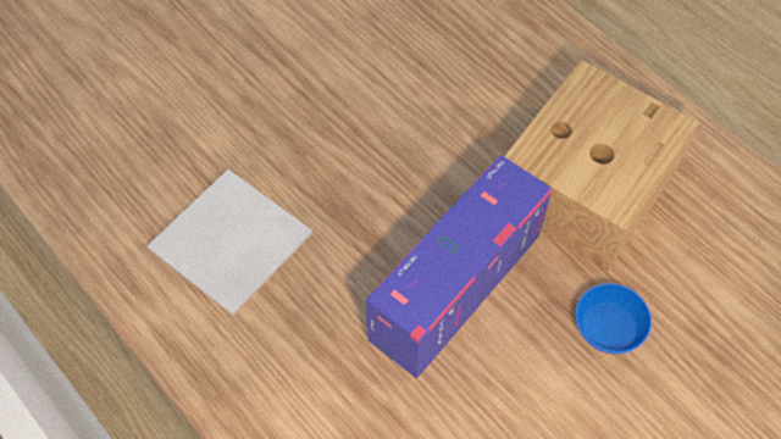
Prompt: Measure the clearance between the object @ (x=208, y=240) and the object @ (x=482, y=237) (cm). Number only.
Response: 11.1

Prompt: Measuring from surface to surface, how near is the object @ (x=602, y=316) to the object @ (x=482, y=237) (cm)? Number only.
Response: 6.9

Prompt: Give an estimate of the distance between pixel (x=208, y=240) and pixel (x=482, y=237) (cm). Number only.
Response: 26.6

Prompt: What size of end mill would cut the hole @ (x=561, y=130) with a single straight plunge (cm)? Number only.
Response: 2.0

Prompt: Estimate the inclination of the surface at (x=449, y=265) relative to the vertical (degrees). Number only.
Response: 90

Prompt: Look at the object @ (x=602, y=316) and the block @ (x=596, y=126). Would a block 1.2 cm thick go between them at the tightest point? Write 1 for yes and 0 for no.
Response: 1

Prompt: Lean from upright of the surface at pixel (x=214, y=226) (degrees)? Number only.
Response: 90

